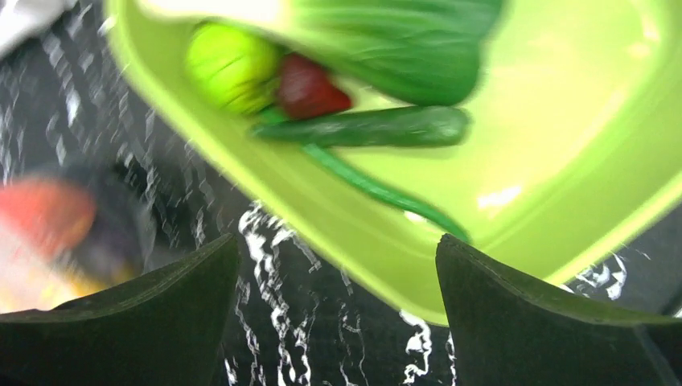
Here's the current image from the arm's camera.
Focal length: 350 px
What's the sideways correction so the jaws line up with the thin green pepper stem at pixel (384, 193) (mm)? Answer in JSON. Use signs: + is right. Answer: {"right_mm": 38}
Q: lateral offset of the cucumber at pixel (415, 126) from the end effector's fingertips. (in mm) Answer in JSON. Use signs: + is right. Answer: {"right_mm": 56}
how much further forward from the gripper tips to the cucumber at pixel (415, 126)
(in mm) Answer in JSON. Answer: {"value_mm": 116}
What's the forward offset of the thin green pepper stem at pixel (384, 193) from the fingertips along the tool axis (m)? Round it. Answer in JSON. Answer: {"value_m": 0.10}
